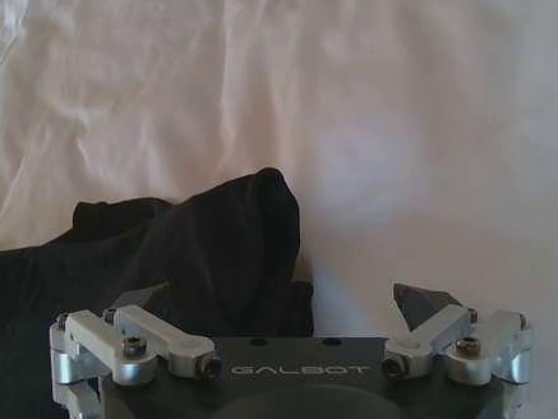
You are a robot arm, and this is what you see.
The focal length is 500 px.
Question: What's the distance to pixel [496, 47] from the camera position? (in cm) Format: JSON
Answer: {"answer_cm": 24}

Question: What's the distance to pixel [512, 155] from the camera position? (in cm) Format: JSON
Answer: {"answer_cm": 22}

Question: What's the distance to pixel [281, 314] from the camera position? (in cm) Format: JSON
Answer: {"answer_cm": 24}

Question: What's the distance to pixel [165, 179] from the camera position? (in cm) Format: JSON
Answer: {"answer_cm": 37}

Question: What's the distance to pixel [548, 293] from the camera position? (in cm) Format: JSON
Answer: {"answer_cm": 19}

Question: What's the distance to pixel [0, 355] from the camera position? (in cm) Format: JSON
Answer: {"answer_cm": 36}

